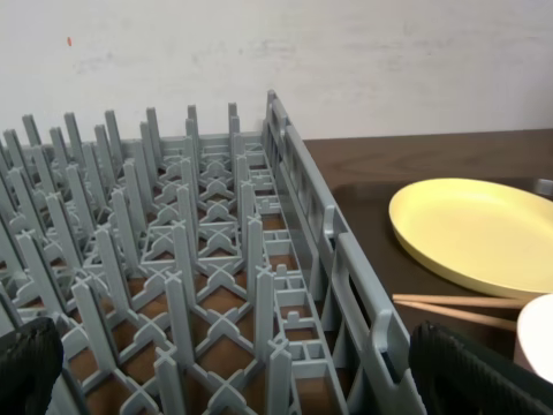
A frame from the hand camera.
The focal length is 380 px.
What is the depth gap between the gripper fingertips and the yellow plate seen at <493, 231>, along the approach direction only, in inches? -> 10.3
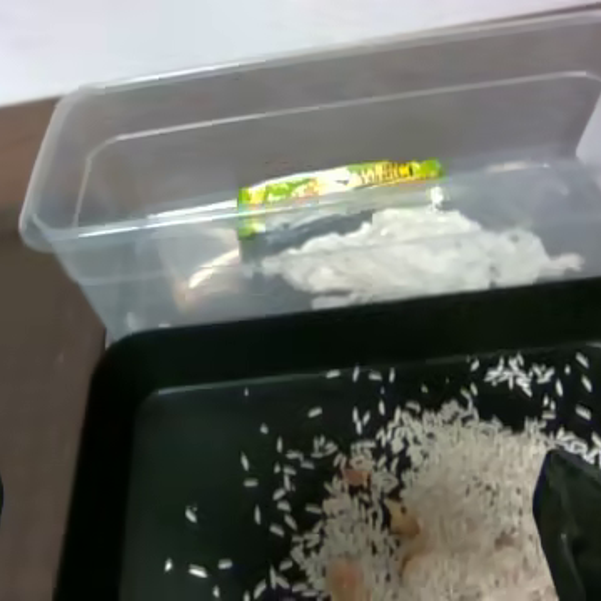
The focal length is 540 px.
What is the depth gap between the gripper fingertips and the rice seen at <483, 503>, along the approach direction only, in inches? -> 3.9
